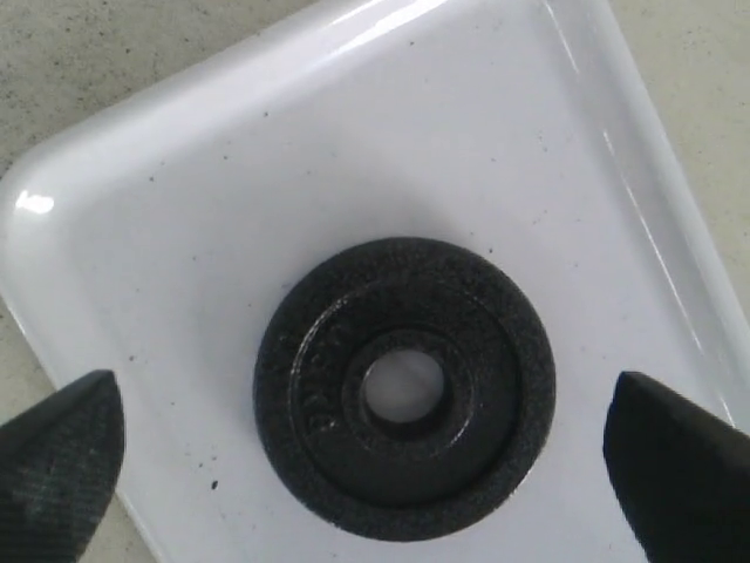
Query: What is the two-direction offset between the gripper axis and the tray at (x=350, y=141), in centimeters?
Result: To center the tray at (x=350, y=141) on the tool axis, the gripper moves 0.6 cm left and 4.2 cm up.
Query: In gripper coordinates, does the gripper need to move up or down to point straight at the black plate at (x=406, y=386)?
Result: In the gripper frame, the vertical direction toward the black plate at (x=406, y=386) is down.
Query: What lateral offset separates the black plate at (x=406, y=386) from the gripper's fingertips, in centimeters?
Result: It comes to 1.2 cm right.
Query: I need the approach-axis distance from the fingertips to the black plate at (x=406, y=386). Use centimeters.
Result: Estimated 5.8 cm.
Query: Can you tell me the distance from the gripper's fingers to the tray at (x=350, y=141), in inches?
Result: The fingertips are 3.6 in from the tray at (x=350, y=141).
